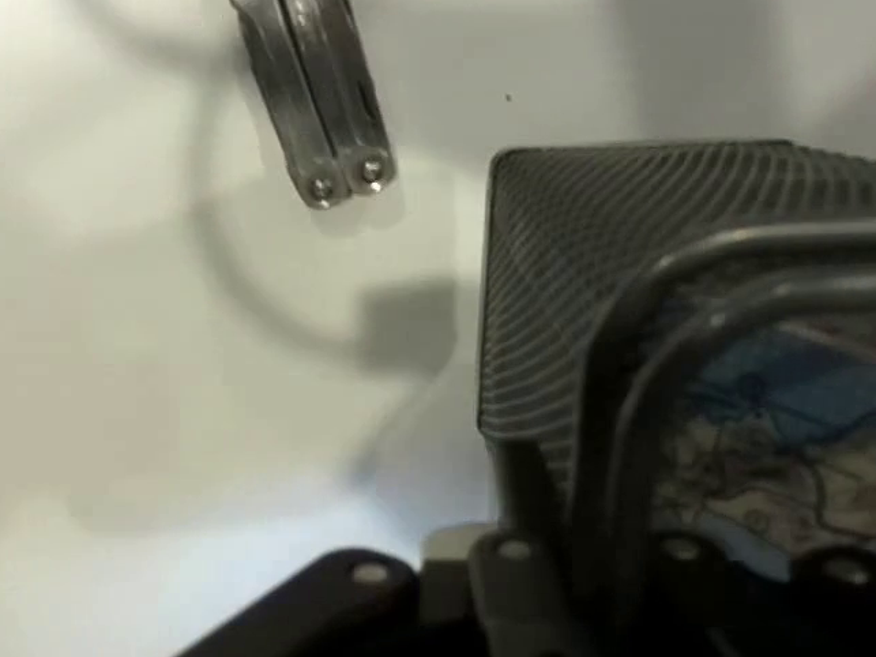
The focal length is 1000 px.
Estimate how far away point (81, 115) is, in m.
0.310
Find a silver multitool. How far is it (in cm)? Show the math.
Pixel: (305, 56)
Opposite edges: (247, 65), (358, 30)
Apparent size = √((358 − 247)² + (65 − 30)²) = 116 px
True size ≈ 3.5 cm
Distance = focal length × true size ÷ apparent size = 1000 × 3.5 ÷ 116 = 30.2 cm
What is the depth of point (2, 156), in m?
0.310
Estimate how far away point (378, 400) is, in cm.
36.3
